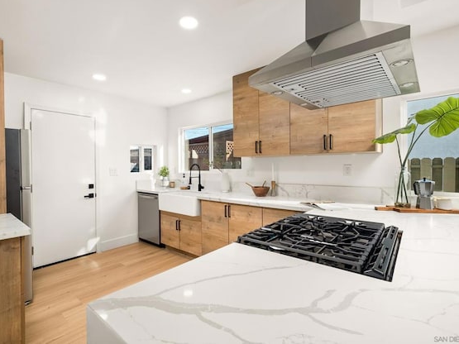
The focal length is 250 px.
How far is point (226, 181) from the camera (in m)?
3.629
